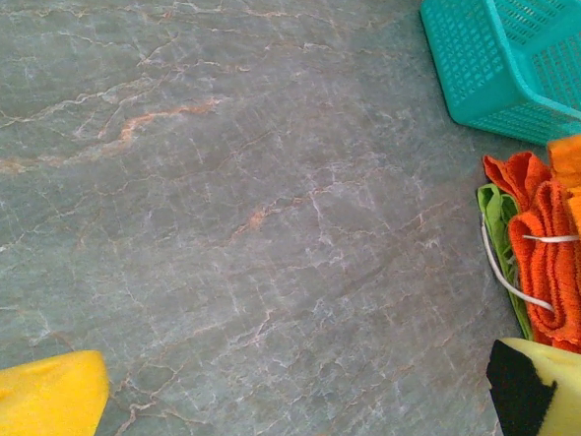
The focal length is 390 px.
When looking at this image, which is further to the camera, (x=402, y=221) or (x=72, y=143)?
(x=402, y=221)

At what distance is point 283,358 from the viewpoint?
282mm

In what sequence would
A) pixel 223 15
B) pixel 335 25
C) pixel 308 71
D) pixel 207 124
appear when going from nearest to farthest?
pixel 207 124 < pixel 223 15 < pixel 308 71 < pixel 335 25

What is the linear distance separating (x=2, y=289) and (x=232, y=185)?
16.0cm

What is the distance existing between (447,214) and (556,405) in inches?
15.41

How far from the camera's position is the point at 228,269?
28.1 centimetres

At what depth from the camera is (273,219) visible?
0.314 metres

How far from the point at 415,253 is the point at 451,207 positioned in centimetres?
9.7

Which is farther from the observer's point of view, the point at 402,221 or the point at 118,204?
the point at 402,221

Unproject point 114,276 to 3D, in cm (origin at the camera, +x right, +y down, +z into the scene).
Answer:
(-11.0, 3.6, 24.1)

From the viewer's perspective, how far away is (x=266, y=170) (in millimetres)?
326

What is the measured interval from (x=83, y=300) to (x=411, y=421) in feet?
0.893

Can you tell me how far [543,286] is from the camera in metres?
0.421

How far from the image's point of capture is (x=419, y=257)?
0.391 m

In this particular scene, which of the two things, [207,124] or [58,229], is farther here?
[207,124]

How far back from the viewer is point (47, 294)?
0.720ft

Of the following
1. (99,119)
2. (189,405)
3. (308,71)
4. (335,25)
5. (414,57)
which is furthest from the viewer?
(414,57)

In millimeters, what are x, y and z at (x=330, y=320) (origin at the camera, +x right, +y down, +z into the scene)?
(32, 83, 313)

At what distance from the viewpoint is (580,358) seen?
79 mm

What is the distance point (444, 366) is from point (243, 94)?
1.019 feet

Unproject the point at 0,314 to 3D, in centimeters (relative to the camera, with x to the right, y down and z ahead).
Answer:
(-15.5, 5.2, 20.6)

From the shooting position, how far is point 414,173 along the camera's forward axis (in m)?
0.429

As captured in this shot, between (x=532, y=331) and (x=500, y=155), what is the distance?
0.803 feet
